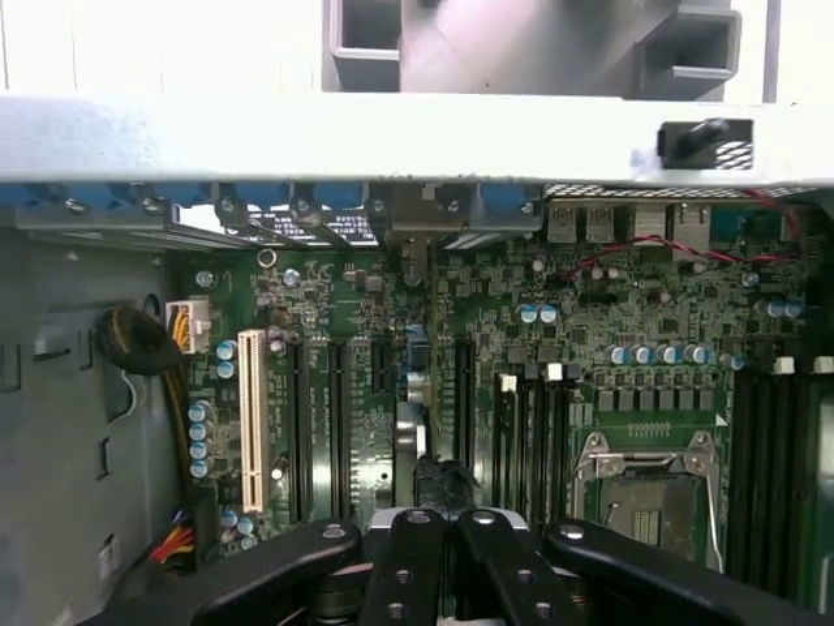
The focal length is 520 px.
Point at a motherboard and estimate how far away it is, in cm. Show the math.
Location: (577, 359)
Opposite edges: (190, 387), (756, 387)
Span in pixels = 756 − 190 = 566 px
True span ≈ 28.2 cm
Depth = focal length × true span / span in pixels = 520 × 28.2 / 566 = 25.9 cm
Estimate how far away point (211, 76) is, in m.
0.260
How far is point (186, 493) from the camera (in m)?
0.247
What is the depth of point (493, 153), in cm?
9.9
